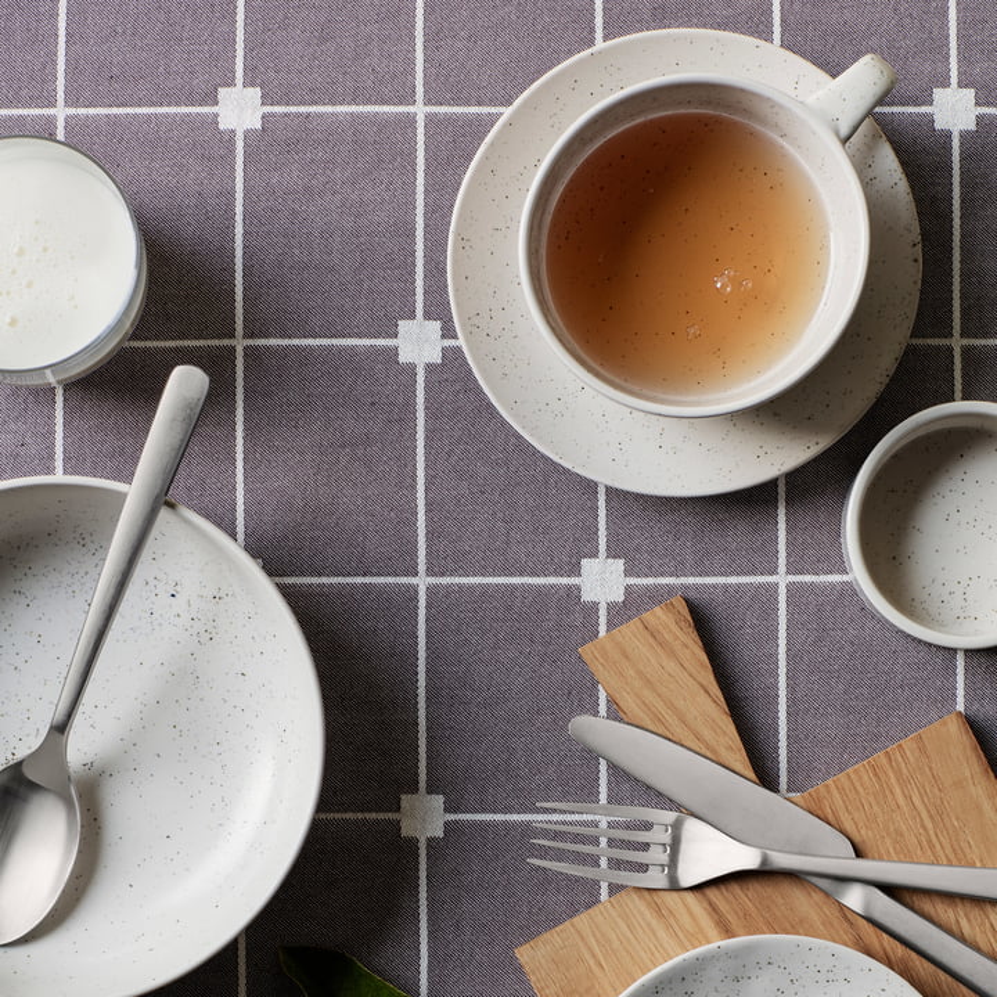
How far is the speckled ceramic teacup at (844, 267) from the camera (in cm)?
76.5
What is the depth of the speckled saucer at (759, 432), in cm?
78.7
